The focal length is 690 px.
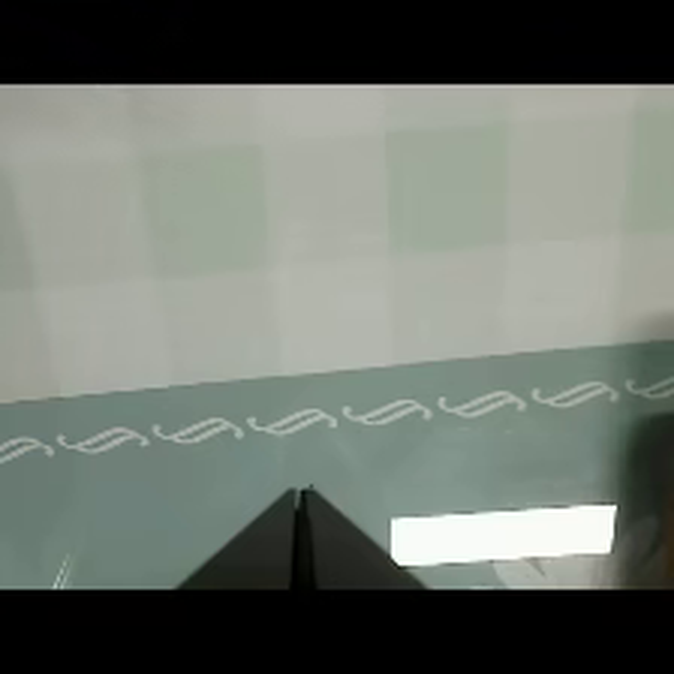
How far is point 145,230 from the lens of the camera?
0.888 ft

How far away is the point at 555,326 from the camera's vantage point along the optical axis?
297 mm

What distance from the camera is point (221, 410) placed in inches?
11.74

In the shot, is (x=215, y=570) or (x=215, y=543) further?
(x=215, y=543)

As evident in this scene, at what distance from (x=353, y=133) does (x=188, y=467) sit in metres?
0.155

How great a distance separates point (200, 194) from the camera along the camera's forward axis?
0.876 ft

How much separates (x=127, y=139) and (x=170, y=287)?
2.28 inches

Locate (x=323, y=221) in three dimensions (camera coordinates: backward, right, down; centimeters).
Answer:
(-27.5, 1.2, -6.1)

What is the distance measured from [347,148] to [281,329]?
76 mm

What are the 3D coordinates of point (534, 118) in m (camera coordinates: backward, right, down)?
(-0.265, 0.093, -0.098)

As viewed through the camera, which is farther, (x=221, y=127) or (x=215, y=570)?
(x=221, y=127)

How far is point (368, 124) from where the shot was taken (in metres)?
0.262

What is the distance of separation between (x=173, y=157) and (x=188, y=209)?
0.064 feet

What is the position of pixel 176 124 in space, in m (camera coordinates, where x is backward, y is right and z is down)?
(-0.257, -0.043, -0.093)

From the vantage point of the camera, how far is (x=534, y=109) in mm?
264

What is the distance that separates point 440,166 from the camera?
27.0 cm

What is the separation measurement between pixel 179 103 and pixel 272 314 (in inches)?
3.46

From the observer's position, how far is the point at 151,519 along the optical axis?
0.310 metres

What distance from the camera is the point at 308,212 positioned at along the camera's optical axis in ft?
0.894

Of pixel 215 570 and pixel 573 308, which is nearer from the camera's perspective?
pixel 215 570

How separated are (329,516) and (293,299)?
13.1cm
